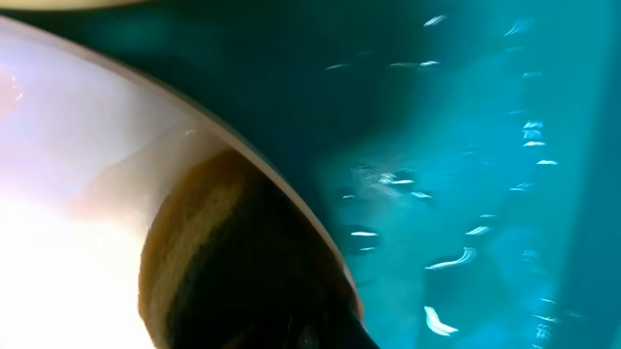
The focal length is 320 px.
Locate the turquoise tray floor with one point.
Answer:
[466, 145]

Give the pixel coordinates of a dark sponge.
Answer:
(233, 262)

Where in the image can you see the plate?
[67,166]

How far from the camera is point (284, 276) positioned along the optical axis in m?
0.080
